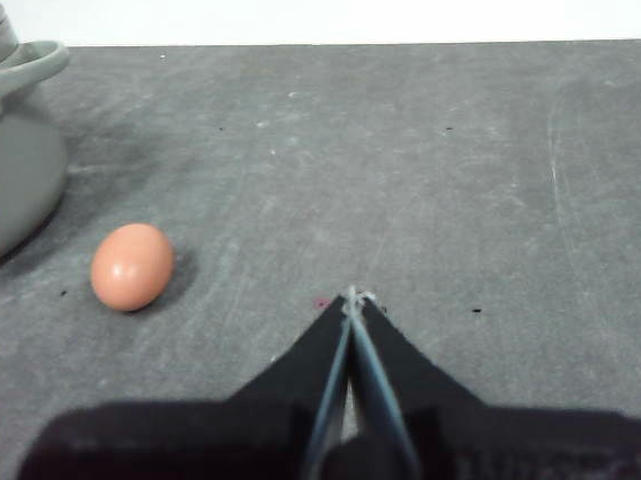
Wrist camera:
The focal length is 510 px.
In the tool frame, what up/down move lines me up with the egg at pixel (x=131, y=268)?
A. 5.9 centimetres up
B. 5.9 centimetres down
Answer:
B. 5.9 centimetres down
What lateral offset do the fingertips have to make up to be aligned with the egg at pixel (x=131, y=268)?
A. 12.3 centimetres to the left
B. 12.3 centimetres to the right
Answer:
A. 12.3 centimetres to the left
